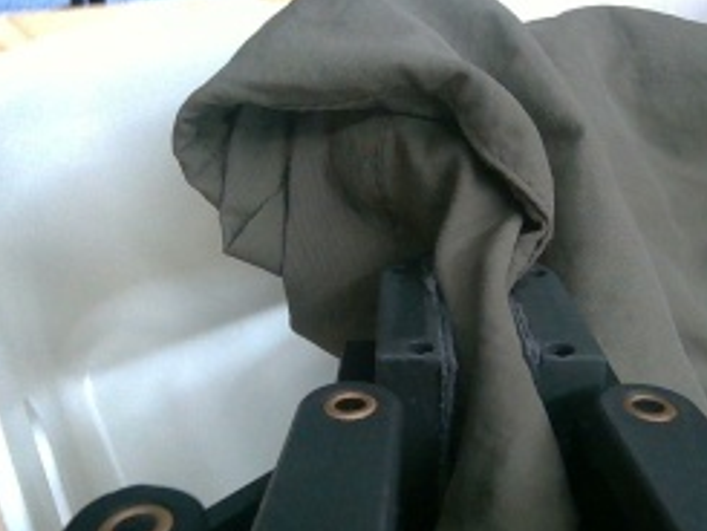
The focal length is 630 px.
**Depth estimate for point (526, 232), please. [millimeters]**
Around 98 millimetres

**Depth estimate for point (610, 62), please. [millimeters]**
Around 197 millimetres

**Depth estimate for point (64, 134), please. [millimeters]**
Around 147 millimetres

